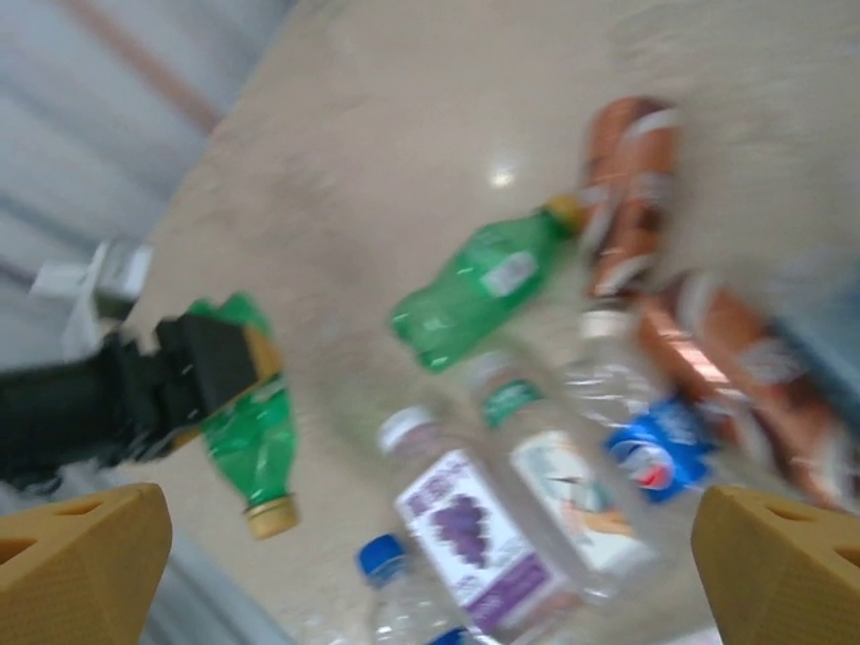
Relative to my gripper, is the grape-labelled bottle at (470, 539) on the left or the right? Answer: right
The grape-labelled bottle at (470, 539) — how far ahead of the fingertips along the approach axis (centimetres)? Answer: around 15.2 centimetres
